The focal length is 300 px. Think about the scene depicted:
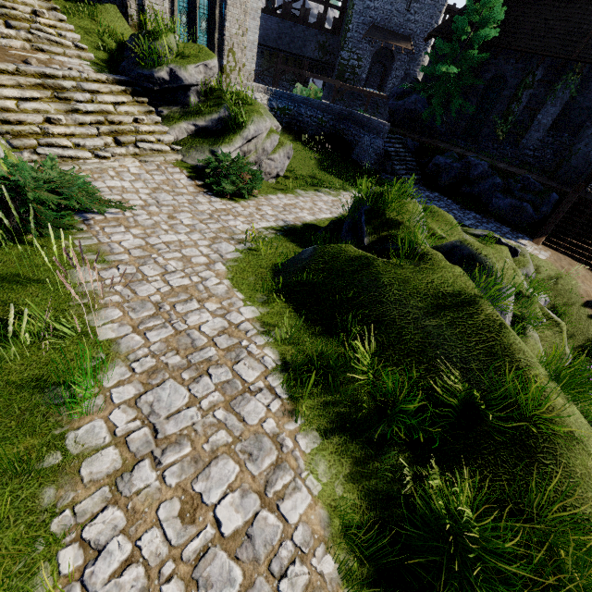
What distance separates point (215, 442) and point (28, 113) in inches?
367

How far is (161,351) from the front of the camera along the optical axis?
156 inches

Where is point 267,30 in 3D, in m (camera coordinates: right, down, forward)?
(-3.22, -30.35, 33.78)

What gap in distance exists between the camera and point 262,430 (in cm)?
342

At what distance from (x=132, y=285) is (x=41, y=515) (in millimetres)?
3178

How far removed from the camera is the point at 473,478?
3418 mm

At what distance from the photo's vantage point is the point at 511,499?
3238 mm

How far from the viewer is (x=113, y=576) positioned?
2.32m

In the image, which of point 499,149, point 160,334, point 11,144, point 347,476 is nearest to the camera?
point 347,476

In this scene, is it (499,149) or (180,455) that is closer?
(180,455)

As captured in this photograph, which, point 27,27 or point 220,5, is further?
point 220,5

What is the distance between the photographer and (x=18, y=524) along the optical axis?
240 cm

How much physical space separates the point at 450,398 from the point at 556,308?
1171 centimetres

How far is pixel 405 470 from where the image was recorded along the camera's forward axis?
3328 millimetres

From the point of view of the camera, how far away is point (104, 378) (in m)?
3.48

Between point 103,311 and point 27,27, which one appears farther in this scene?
point 27,27

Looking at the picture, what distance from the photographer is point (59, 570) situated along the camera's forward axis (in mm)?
2275

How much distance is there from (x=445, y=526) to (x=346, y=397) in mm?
1682

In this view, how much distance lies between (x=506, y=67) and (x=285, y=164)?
19155mm

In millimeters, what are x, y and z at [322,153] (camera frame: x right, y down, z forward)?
(1712, -9279, 19219)

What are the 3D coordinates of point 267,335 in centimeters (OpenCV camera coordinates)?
(-44, 61, 460)

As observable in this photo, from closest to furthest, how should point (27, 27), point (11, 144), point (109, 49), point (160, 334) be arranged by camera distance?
point (160, 334) → point (11, 144) → point (27, 27) → point (109, 49)

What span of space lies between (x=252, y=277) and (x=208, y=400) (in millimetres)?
3011
